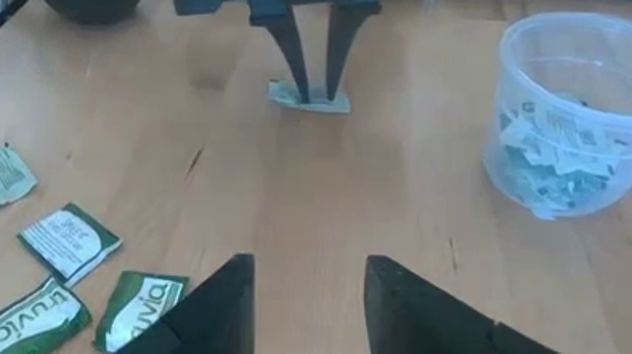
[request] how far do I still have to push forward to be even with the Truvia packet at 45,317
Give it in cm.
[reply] 13.4 cm
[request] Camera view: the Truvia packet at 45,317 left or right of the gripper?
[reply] left
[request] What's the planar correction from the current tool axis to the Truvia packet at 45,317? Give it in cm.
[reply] left by 12.1 cm, down by 9.5 cm
